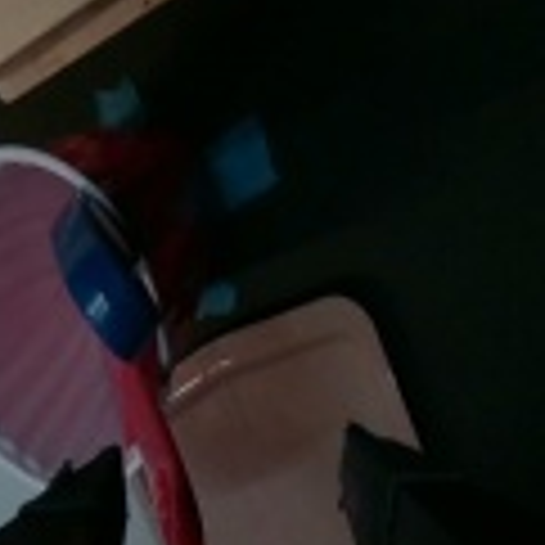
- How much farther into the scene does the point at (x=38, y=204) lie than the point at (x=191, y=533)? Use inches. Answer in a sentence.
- That's about 4.3 inches.
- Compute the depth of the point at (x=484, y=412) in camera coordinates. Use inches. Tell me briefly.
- 12.2 inches or so.
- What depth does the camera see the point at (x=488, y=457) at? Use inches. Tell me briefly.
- Maybe 12.4 inches.
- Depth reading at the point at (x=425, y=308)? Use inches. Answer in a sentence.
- It's 12.1 inches away.
